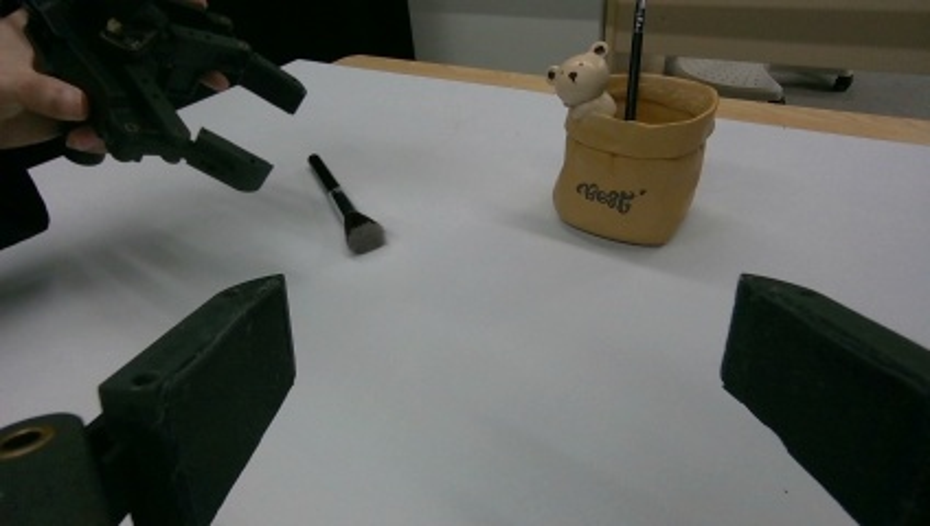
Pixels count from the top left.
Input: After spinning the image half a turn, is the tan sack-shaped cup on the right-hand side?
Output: no
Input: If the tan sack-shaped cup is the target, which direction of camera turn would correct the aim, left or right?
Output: right
